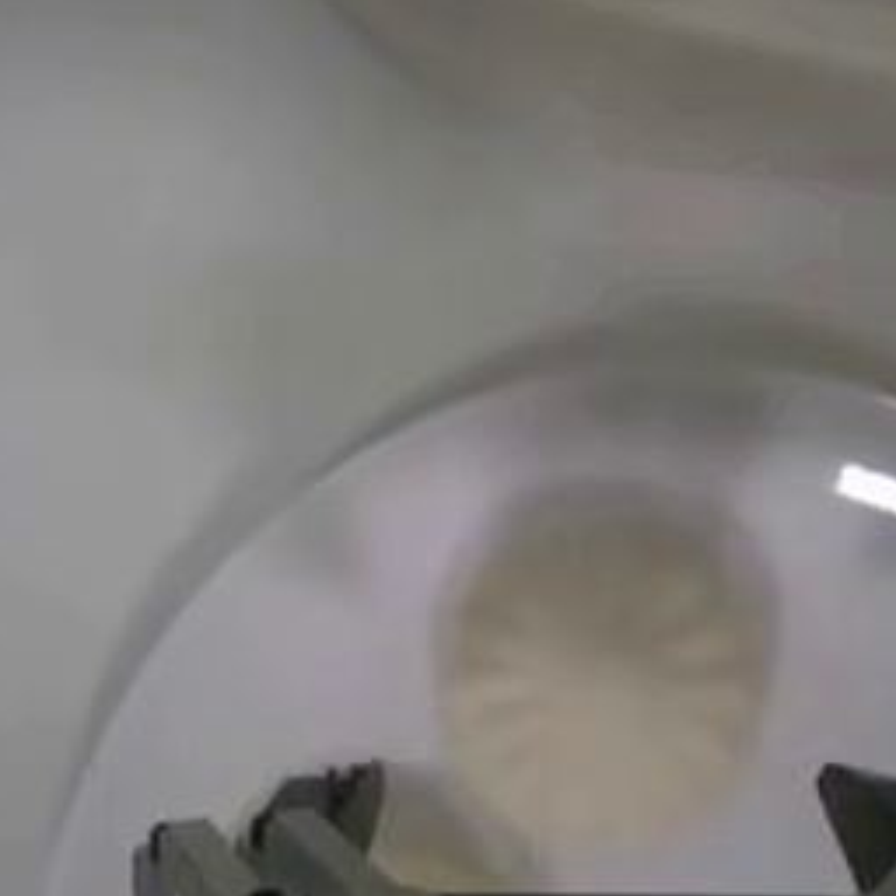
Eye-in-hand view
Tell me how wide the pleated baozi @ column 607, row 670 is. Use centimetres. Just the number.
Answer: 8.5
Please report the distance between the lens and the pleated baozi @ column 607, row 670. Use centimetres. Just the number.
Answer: 29.5
